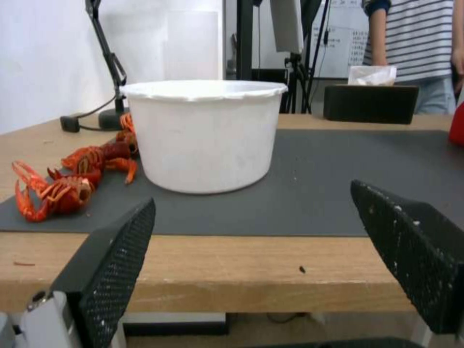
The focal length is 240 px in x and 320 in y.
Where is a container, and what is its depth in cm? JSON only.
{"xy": [205, 132], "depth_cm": 24.5}
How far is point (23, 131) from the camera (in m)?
0.57
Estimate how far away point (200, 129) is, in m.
0.24
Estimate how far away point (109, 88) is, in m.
0.78
